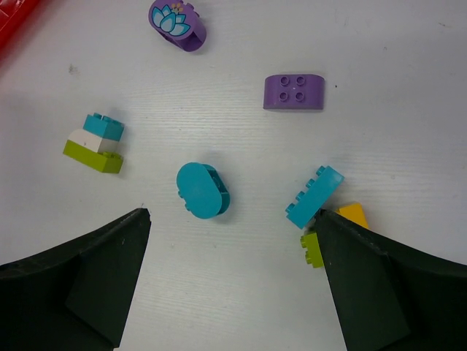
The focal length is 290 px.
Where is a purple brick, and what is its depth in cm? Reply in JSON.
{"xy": [287, 91], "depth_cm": 29.2}
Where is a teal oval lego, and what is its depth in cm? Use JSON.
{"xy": [201, 188], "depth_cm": 30.0}
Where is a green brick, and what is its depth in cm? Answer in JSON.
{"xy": [107, 162], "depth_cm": 33.6}
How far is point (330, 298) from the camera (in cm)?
29.2
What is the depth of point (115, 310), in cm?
10.8
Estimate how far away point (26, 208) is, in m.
0.402
